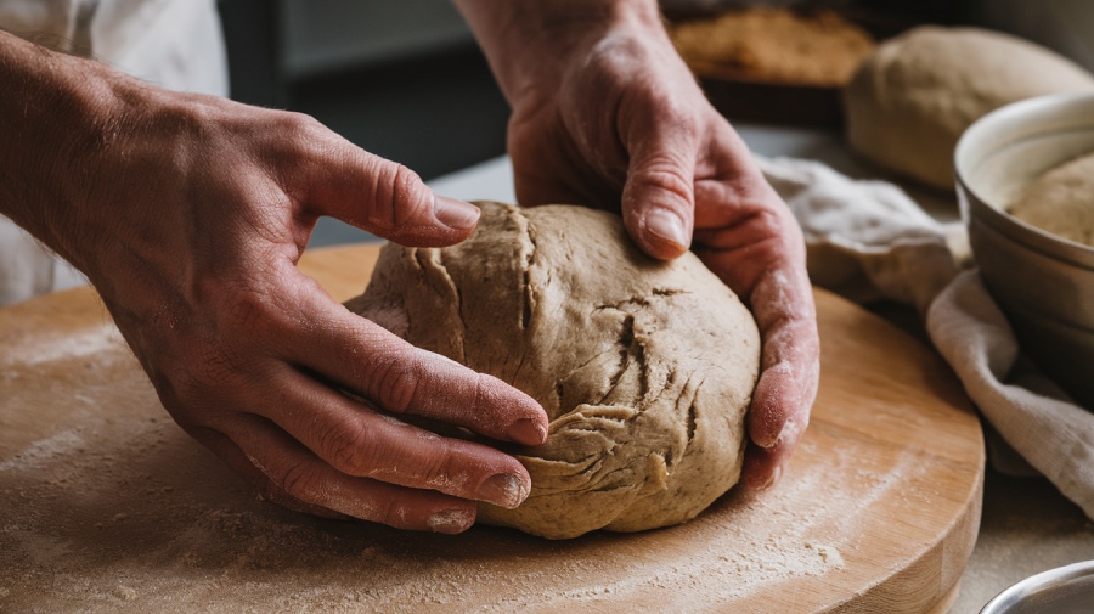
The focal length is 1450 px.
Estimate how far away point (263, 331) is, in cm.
54.4
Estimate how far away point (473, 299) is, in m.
0.61
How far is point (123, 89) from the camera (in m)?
0.58
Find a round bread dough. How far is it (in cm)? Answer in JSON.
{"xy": [588, 359], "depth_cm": 60.4}
